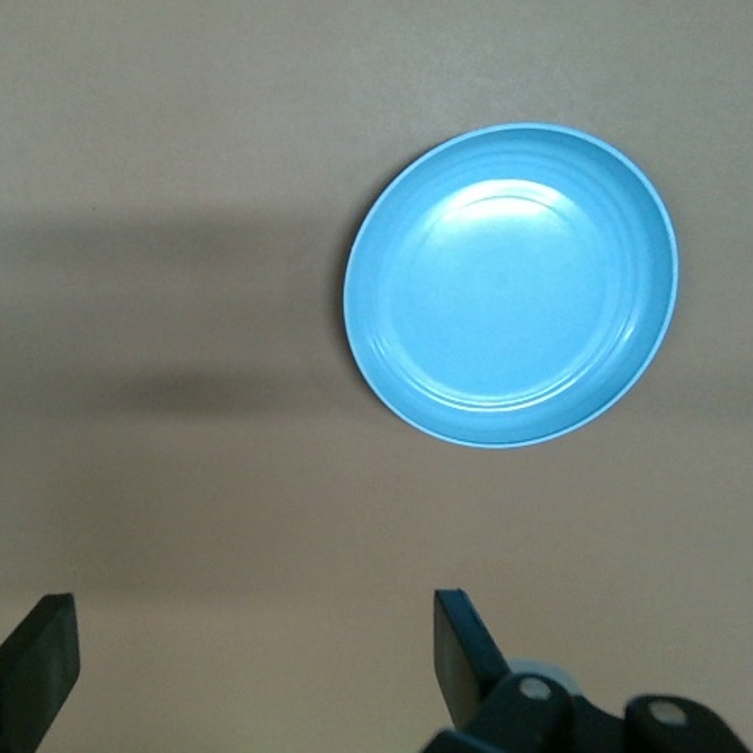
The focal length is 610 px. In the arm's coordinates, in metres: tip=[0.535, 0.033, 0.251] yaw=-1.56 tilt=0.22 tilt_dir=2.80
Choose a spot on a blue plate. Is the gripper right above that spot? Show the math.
Blue plate: at (510, 275)
Going straight down, the gripper lands at: (304, 347)
Error right in the image ~ 0.131 m
Error up in the image ~ 0.049 m
Image right, in the arm's axes = (cos(yaw), sin(yaw)) = (cos(-1.56), sin(-1.56)) = (0.011, -1.000)
Image up, in the arm's axes = (-sin(yaw), cos(yaw)) = (1.000, 0.011)
Move = error right * image right + error up * image up = 0.131 * (0.011, -1.000) + 0.049 * (1.000, 0.011) = (0.050, -0.130) m
New position = tip + move = (0.535, 0.033) + (0.050, -0.130) = (0.585, -0.097) m
Length of the move = sqrt(0.050**2 + (-0.130)**2) = 0.139 m
Lined up (within 0.02 m)? 0.139 >= 0.02, so no
